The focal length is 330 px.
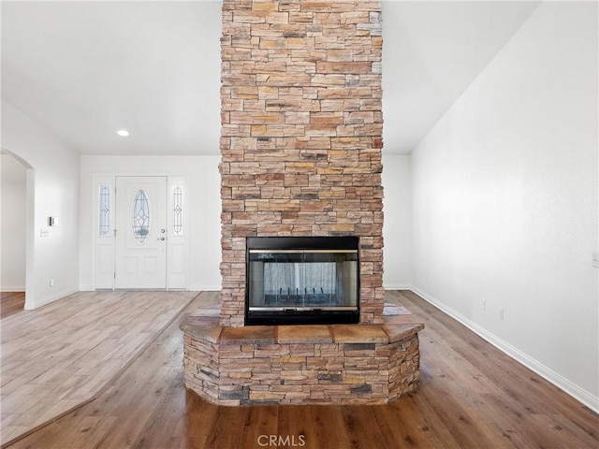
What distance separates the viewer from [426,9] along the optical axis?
270cm

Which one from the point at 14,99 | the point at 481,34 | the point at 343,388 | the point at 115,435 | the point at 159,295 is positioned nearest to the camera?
the point at 115,435

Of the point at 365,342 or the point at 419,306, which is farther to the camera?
the point at 419,306

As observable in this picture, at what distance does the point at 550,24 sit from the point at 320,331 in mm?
2836

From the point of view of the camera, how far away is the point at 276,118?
248cm

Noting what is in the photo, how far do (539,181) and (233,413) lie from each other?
2.82 metres

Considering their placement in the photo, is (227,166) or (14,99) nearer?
(227,166)

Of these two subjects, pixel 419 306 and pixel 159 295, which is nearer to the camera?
pixel 419 306

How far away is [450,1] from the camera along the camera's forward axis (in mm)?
2623

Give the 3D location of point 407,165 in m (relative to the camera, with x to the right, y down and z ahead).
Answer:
(1.99, -1.10, 6.10)

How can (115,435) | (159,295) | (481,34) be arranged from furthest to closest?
(159,295), (481,34), (115,435)

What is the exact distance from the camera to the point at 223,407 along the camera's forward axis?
7.06 ft

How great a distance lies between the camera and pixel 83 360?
2.86 metres

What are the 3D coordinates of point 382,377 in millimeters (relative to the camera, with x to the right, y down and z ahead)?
(552, 1021, 2207)

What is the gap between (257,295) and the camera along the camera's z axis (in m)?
2.51

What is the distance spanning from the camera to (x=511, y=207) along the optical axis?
9.77 feet

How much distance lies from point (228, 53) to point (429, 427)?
2825 millimetres

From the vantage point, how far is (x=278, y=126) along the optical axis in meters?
2.48

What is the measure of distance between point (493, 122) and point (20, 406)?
4436 mm

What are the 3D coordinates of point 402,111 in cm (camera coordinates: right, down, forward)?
(137, -150, 439)

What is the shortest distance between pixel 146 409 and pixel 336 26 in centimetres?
300

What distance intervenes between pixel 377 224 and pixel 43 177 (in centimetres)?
508

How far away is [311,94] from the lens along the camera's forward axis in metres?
2.50
